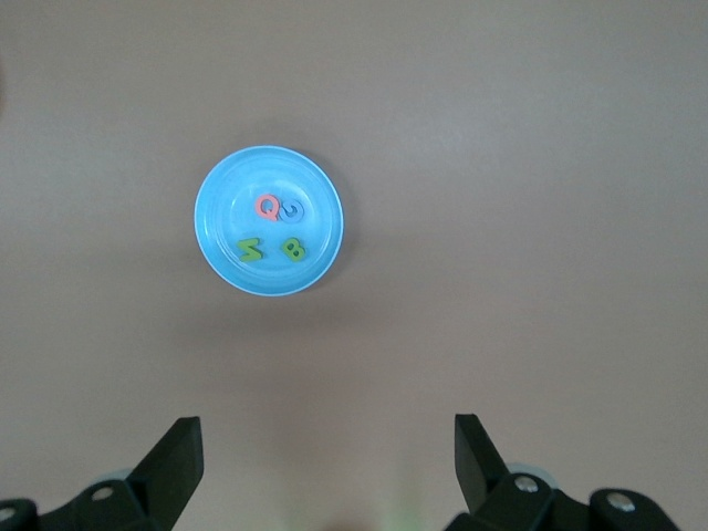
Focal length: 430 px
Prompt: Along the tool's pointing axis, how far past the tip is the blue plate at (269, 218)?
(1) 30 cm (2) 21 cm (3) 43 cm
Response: (3)

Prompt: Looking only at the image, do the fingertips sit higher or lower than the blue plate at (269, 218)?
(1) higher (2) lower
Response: (2)

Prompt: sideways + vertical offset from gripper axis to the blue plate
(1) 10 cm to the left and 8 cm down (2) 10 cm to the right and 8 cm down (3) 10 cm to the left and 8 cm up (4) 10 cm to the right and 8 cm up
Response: (3)

